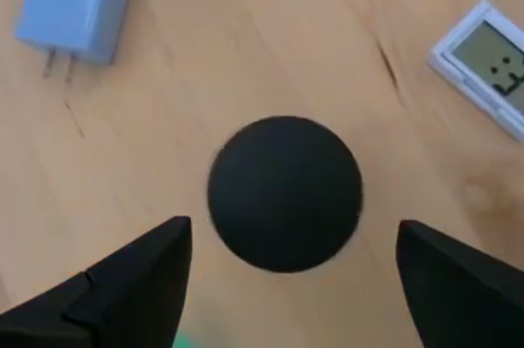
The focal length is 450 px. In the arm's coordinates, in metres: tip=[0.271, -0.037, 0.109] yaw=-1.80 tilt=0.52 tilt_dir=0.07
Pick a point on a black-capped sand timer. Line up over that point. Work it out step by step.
Black-capped sand timer: pixel (284, 195)
Going straight down, the gripper lands at: (292, 237)
Gap right in the picture: about 0.001 m
Gap up in the picture: about 0.009 m
Picture right, in the arm's axes = (cos(yaw), sin(yaw)) = (cos(-1.80), sin(-1.80)) = (-0.227, -0.974)
Picture up, in the arm's axes = (-sin(yaw), cos(yaw)) = (0.974, -0.227)
Move = gap right * picture right + gap up * picture up = 0.001 * (-0.227, -0.974) + 0.009 * (0.974, -0.227) = (0.009, -0.003) m
Target = tip + move = (0.271, -0.037) + (0.009, -0.003) = (0.280, -0.040) m
Distance to move = sqrt(0.009^2 + (-0.003)^2) = 0.009 m
Lined up already (within 0.02 m)? 0.009 < 0.02, so yes
